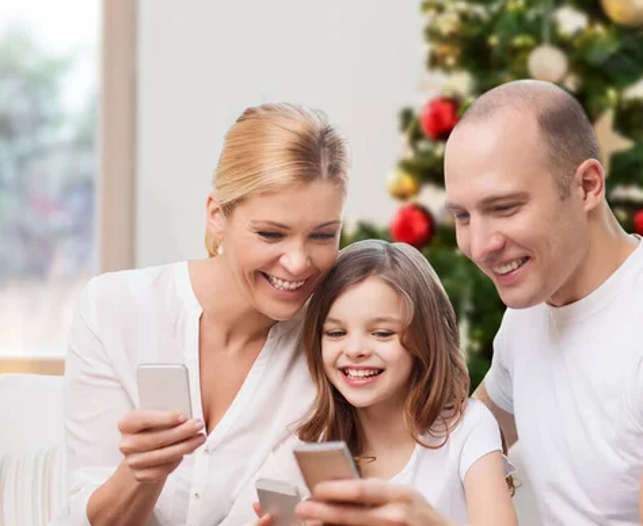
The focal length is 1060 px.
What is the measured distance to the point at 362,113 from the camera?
431 centimetres

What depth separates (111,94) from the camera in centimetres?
425

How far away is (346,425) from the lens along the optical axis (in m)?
1.97

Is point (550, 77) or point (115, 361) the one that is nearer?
point (115, 361)

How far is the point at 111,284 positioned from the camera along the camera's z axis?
1963 mm

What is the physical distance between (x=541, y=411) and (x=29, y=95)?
3.15 meters

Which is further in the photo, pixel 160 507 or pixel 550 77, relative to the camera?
pixel 550 77

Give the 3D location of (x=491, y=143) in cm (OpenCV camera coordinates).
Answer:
(26, -19, 164)

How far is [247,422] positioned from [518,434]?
0.48 m

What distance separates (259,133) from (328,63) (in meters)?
2.54

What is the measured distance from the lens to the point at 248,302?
1.94 meters

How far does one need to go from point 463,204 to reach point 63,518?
98cm

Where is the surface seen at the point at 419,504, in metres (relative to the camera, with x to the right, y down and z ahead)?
(0.11, 0.28, 1.22)

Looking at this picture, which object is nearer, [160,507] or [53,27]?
[160,507]

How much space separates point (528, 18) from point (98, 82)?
1.90 metres

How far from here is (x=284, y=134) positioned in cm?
180

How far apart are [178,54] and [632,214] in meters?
1.99

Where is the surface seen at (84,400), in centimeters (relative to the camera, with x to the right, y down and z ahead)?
(-42, 25, 191)

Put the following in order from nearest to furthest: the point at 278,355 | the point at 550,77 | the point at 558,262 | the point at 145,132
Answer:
1. the point at 558,262
2. the point at 278,355
3. the point at 550,77
4. the point at 145,132

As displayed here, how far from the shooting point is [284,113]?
6.11 feet

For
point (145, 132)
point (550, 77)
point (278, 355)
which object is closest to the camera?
point (278, 355)

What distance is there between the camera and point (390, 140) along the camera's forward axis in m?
4.31

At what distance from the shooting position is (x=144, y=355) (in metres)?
1.92
